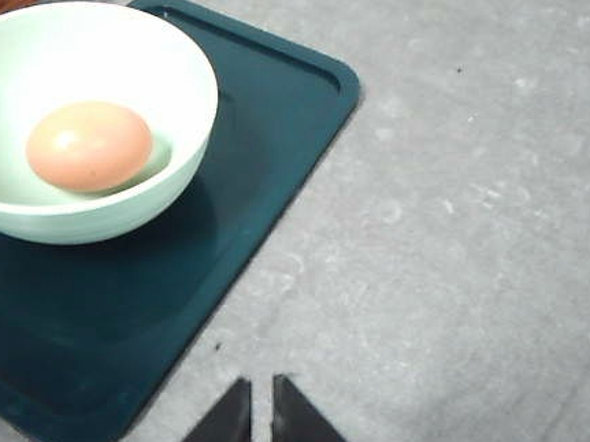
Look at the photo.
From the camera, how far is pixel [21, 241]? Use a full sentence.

Looking through the camera, pixel [21, 241] is about 29.5 centimeters away.

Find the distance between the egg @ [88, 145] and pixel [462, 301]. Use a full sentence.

A string stretched from the egg @ [88, 145] to pixel [462, 301] would measure 18.9 centimeters.

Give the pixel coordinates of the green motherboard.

I don't see the green motherboard anywhere in the frame.

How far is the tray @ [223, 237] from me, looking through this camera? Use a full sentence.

The distance from the camera to the tray @ [223, 237] comes out to 30.5 centimeters.

